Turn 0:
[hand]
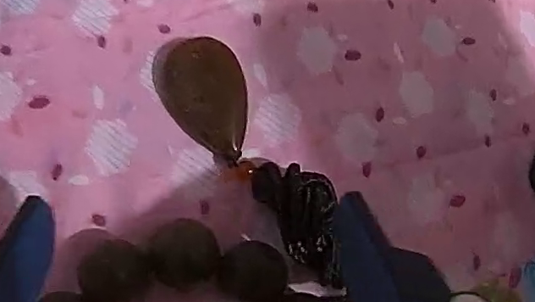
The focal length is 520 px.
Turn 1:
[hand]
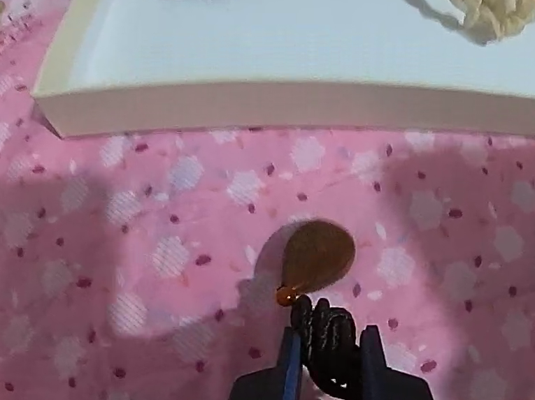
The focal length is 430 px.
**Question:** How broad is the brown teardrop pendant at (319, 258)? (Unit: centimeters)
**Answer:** It measures about 2.5 centimeters.

